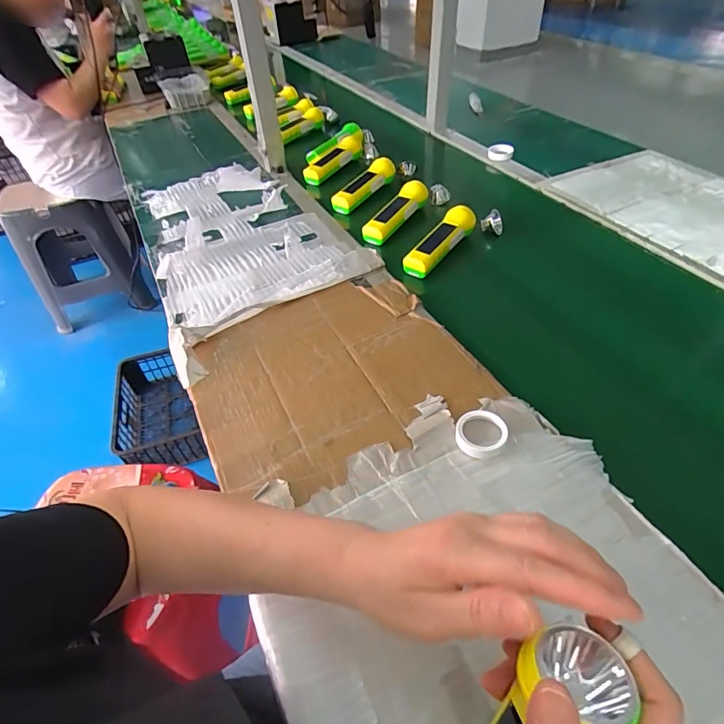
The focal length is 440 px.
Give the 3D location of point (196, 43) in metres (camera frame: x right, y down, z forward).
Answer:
(-0.455, -0.877, 1.221)

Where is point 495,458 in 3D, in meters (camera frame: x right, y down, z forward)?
(0.138, 0.099, 0.458)

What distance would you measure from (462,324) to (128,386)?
102.7 centimetres

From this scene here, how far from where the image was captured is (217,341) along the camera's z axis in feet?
1.971

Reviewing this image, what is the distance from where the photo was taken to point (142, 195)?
827mm

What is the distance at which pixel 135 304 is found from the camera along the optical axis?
1567mm

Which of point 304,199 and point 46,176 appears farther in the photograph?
point 46,176

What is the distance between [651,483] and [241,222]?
2.716 feet

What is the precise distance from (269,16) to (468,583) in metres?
1.523

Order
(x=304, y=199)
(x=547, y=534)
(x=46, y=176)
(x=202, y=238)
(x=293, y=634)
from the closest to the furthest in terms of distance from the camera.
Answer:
(x=547, y=534) → (x=293, y=634) → (x=202, y=238) → (x=304, y=199) → (x=46, y=176)

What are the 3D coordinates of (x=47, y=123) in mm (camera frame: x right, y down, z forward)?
(-686, -521, 968)

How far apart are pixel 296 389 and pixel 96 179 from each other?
3.409 feet

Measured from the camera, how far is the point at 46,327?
4.900ft

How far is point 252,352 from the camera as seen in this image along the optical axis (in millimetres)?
579

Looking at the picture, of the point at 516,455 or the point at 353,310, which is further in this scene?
the point at 353,310

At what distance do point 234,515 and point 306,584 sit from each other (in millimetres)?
74

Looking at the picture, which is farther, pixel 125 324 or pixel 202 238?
pixel 125 324

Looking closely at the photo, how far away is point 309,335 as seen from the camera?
23.75 inches

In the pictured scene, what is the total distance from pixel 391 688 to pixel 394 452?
0.206 meters

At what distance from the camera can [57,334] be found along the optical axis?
149.3cm

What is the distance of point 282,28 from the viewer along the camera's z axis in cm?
128.4

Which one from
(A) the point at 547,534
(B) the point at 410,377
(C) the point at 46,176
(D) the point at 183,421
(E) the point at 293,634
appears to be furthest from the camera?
(D) the point at 183,421

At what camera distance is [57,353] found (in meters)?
1.529
